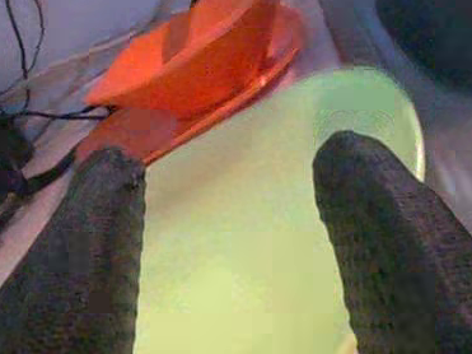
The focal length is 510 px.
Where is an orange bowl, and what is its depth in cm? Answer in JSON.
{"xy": [200, 56], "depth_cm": 32.8}
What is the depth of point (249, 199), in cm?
25.1
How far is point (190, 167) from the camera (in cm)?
30.7
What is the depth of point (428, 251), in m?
0.064
